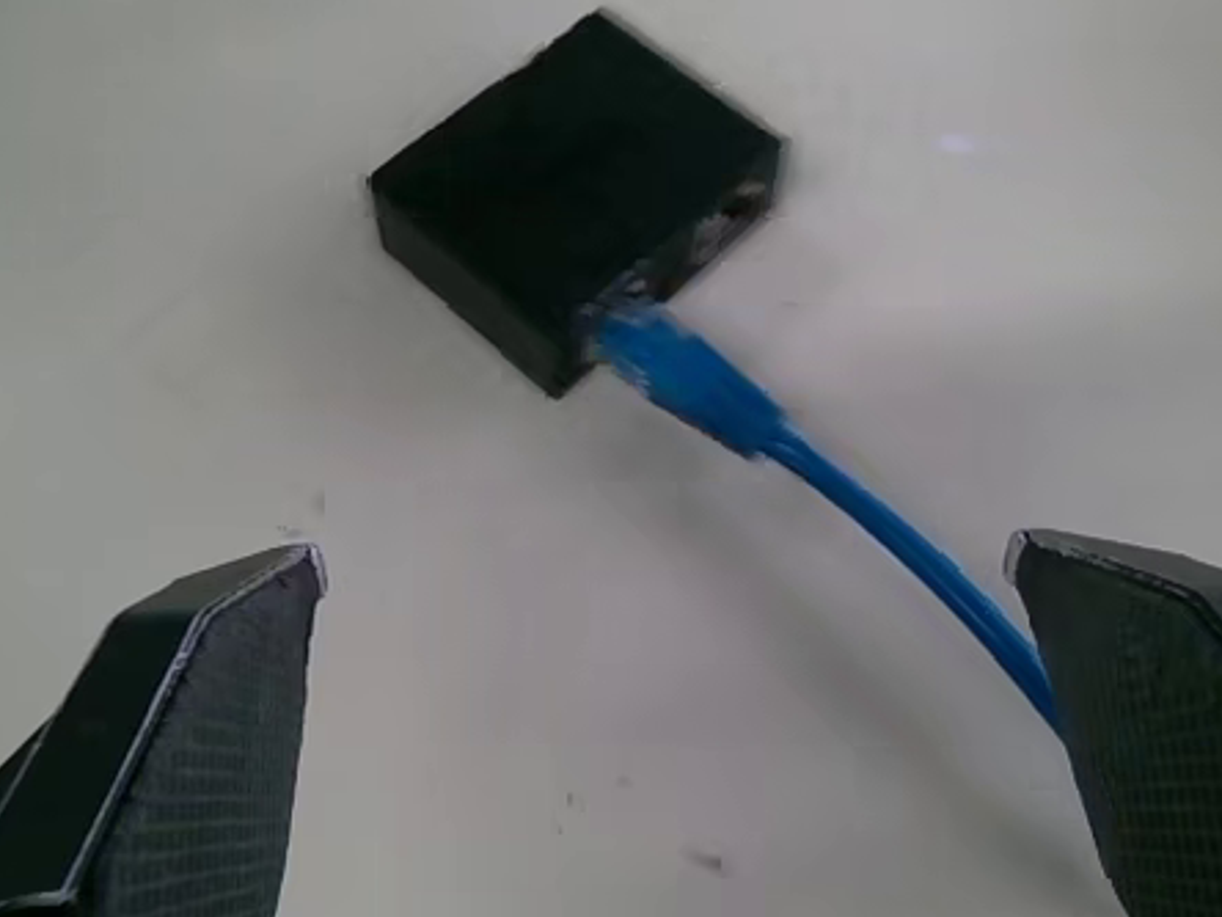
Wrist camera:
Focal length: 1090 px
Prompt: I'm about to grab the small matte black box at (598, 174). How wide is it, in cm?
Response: 5.6

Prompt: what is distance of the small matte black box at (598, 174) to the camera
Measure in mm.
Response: 177

